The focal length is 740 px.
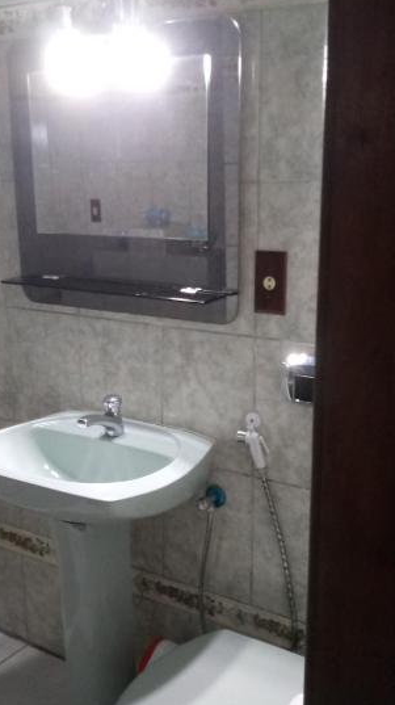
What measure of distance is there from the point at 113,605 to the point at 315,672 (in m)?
1.20

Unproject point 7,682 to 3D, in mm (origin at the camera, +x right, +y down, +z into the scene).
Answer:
(-576, 996, 2205)

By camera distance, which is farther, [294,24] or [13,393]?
[13,393]

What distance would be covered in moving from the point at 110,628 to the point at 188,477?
1.65ft

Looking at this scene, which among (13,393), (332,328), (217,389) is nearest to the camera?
(332,328)

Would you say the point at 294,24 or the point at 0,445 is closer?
the point at 294,24

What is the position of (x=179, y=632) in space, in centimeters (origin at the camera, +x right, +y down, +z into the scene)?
(-5, 78, 203)

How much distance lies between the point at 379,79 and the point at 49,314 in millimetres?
1581

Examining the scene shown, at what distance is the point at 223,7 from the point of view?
162 centimetres

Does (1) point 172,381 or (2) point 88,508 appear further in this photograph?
(1) point 172,381

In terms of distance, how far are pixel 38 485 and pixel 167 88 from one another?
3.05ft

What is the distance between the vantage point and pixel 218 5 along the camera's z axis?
5.35 ft

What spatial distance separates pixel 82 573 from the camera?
178 centimetres

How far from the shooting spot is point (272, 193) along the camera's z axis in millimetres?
1628

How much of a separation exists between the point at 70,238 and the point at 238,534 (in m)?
0.88

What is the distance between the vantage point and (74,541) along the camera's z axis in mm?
1765

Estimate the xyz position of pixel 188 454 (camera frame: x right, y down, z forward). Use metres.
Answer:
(-0.02, 0.24, 1.73)

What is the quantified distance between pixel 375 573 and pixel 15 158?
164 cm

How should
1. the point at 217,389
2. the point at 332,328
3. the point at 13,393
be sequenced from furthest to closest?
the point at 13,393
the point at 217,389
the point at 332,328

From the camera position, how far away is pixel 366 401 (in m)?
0.65

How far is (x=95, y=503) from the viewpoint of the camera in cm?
148

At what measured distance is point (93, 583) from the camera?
179 centimetres

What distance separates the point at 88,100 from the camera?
1.84 metres
